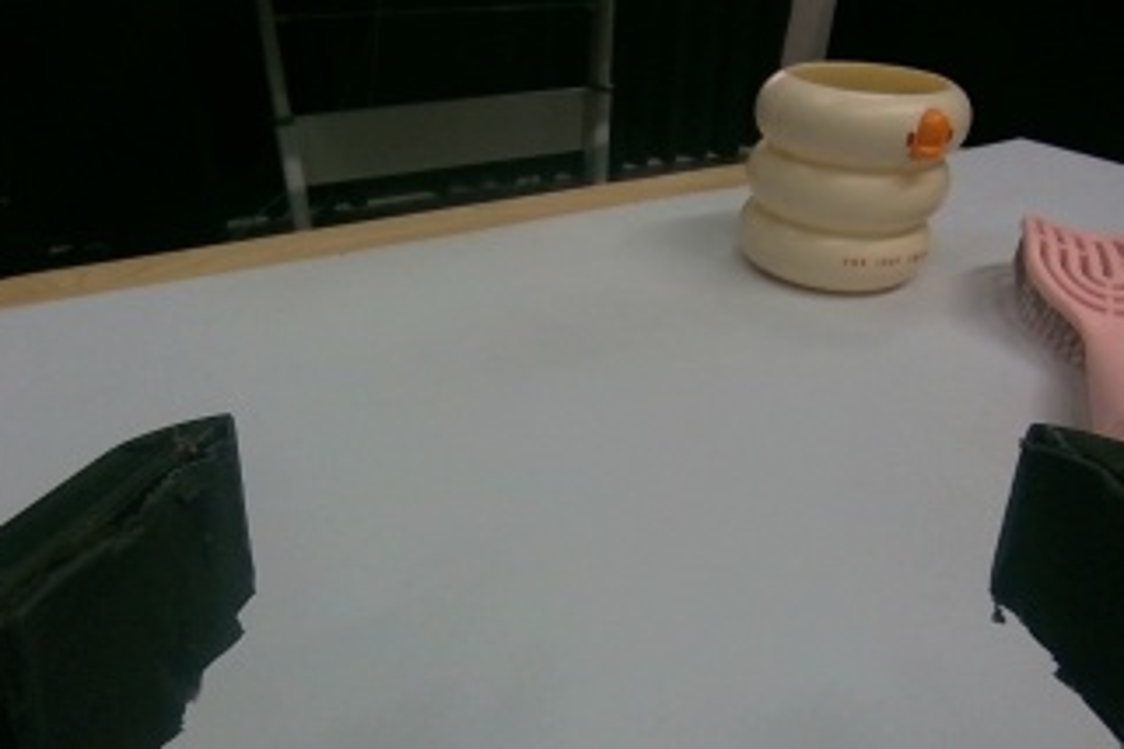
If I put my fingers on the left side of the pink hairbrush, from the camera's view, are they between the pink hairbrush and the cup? yes
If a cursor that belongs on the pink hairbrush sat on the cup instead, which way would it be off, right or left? left
